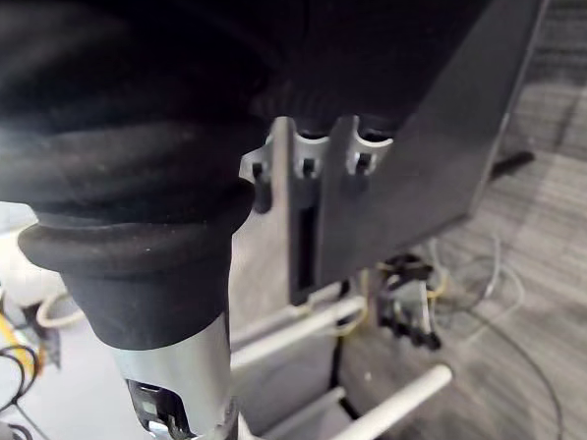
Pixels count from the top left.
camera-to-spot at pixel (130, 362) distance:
71 mm
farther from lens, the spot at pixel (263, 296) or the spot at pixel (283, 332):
the spot at pixel (283, 332)
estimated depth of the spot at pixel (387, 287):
978 mm
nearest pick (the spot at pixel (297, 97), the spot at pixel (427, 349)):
the spot at pixel (297, 97)
